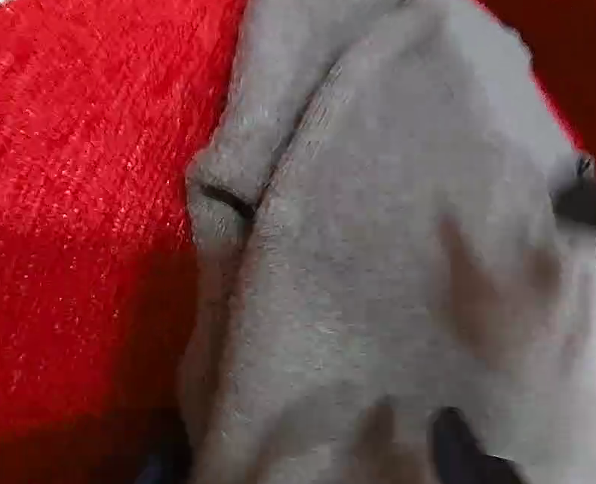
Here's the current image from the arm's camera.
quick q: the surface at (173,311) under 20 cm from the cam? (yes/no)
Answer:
Yes.
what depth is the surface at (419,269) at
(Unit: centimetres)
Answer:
15.1 cm.
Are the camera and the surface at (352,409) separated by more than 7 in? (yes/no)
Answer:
No.
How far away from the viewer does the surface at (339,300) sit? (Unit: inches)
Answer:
5.1 in.
